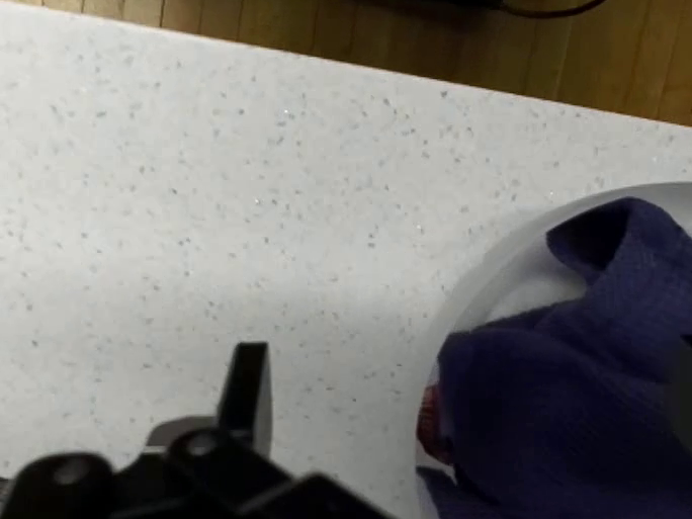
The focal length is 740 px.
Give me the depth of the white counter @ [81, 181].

32.8 cm

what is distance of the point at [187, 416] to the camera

35.2 cm

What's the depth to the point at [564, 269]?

36.1 cm

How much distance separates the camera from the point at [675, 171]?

36.4 cm

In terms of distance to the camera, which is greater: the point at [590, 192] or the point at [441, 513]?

the point at [590, 192]

